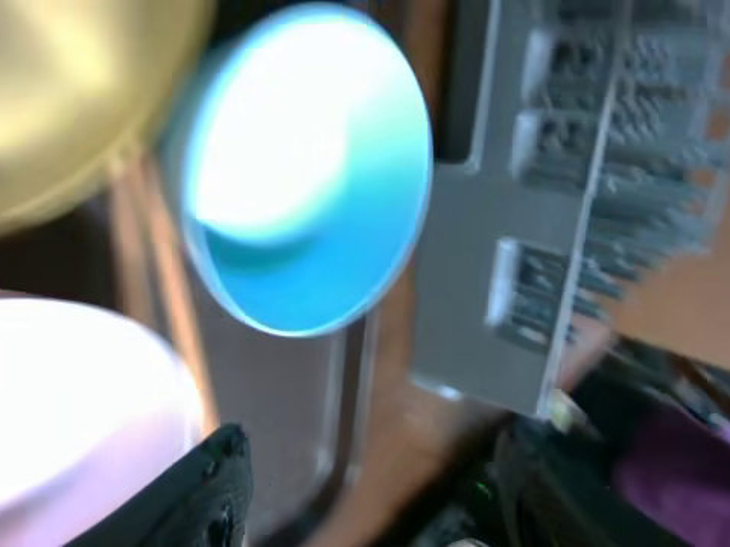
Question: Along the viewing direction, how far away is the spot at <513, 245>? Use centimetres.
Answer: It's about 29.1 centimetres away.

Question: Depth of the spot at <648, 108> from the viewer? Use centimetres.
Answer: I'd say 56.1 centimetres.

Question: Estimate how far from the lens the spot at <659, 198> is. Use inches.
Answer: I'd estimate 20.9 inches.

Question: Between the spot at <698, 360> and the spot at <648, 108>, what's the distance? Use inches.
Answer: I'd say 19.6 inches.

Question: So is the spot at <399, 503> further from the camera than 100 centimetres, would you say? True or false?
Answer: false

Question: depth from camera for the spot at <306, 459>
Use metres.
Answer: The camera is 0.303 metres from the spot at <306, 459>.

